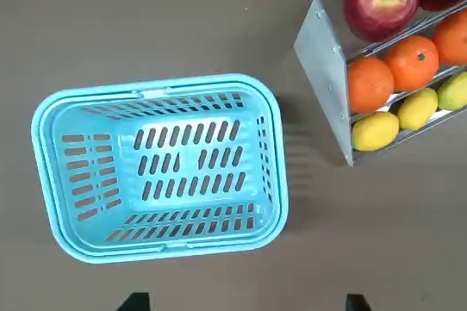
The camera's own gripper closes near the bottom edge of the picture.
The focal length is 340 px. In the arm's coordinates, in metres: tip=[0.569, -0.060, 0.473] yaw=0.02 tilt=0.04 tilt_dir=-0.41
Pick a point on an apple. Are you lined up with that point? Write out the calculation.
Apple: pixel (378, 5)
Spot straight below the gripper: (257, 181)
Gap right in the picture ≈ 0.130 m
Gap up in the picture ≈ 0.211 m
Picture right, in the arm's axes = (cos(yaw), sin(yaw)) = (cos(0.02), sin(0.02)) = (1.000, 0.020)
Picture up, in the arm's axes = (-sin(yaw), cos(yaw)) = (-0.020, 1.000)
Move = gap right × picture right + gap up × picture up = 0.130 × (1.000, 0.020) + 0.211 × (-0.020, 1.000) = (0.126, 0.214) m
Target = tip + move = (0.569, -0.060) + (0.126, 0.214) = (0.695, 0.154) m
Distance to move = √(0.126² + 0.214²) = 0.248 m
Lined up (within 0.02 m)? 0.248 ≥ 0.02, so no
